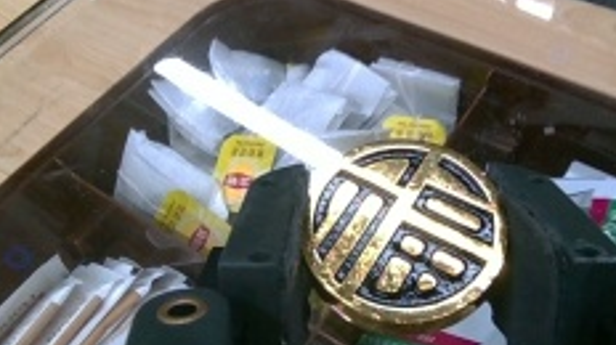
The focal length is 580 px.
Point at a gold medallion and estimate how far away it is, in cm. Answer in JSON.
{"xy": [404, 253], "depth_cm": 8.9}
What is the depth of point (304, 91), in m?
0.24
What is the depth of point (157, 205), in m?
0.22
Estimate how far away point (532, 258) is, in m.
0.08
